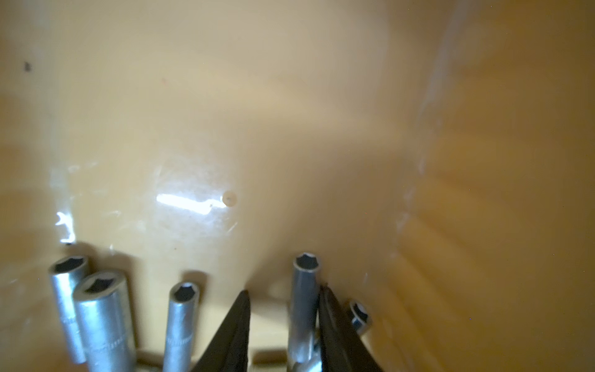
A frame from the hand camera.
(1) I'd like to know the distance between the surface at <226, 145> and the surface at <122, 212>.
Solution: About 5.0 centimeters
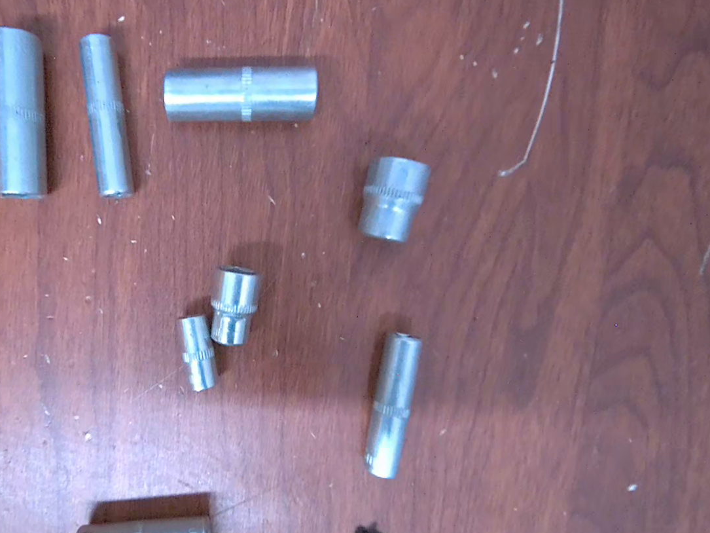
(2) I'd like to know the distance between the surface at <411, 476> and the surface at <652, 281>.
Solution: About 10.0 centimeters
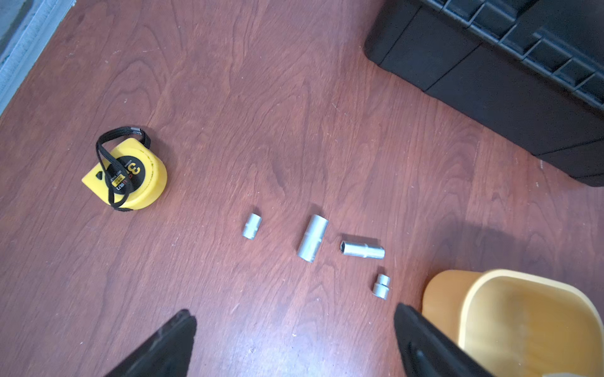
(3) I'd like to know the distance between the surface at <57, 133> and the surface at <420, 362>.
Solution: About 33.7 centimeters
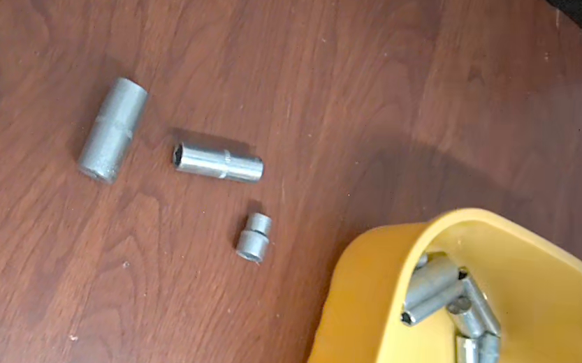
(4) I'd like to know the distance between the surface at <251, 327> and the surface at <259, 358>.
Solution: About 1.7 centimeters
